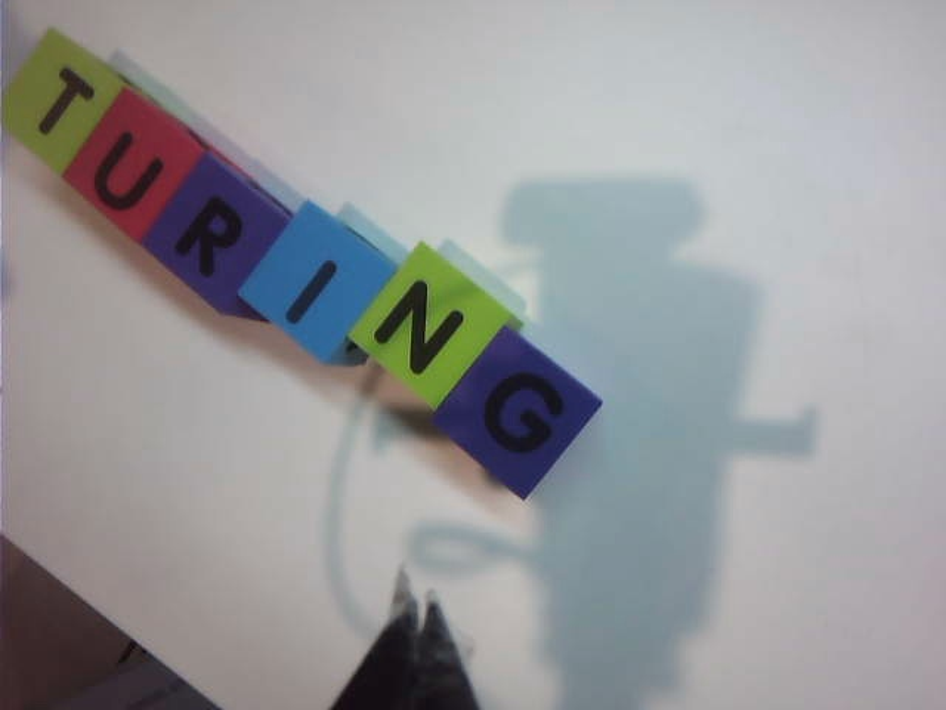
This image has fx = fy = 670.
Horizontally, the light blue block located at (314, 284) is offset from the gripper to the left.
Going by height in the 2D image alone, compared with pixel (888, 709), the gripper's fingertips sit higher.
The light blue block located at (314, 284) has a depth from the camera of 0.282 meters.
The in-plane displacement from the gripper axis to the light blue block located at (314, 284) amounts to 0.065 meters left and 0.041 meters down.
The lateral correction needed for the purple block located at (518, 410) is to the right.
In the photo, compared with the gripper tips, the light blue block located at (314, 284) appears higher.
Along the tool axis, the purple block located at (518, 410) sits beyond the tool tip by 0.153 meters.
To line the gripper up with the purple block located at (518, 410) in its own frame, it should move 0.020 meters right and 0.077 meters down.
